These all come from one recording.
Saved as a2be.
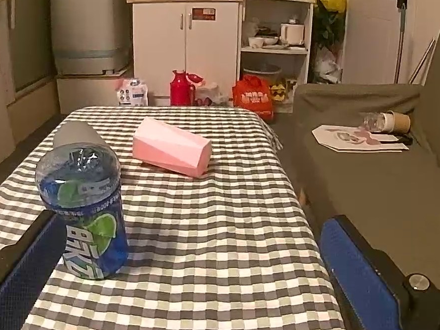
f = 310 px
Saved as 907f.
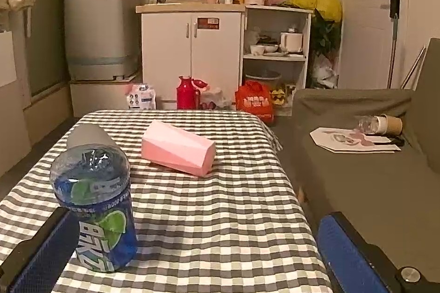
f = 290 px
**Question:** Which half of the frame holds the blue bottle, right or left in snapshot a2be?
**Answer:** left

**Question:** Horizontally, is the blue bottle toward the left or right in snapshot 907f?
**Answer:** left

